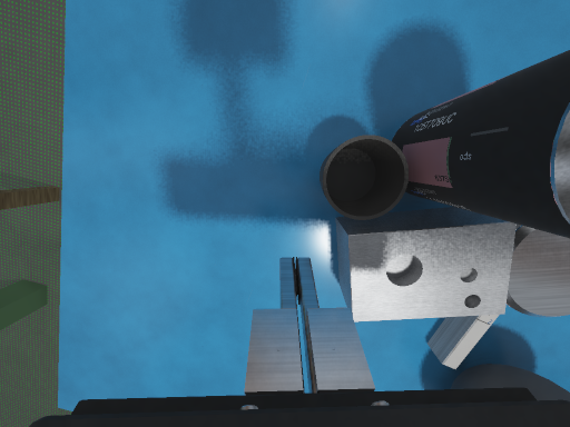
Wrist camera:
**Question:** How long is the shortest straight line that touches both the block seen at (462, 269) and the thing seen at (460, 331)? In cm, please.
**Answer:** 1.5

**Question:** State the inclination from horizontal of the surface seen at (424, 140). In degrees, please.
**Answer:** 90

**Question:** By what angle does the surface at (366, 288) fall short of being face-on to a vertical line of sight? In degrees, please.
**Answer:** 0

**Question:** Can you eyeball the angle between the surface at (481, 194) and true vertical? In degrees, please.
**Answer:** 0

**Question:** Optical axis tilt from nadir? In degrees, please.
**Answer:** 13

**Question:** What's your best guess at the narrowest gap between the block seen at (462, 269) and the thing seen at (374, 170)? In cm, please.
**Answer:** 0.9

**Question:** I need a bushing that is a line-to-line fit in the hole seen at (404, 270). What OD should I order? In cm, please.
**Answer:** 2.3

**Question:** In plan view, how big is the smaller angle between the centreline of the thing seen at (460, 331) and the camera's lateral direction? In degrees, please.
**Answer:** 66

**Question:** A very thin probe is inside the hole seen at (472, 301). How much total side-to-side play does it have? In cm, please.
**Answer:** 1.0

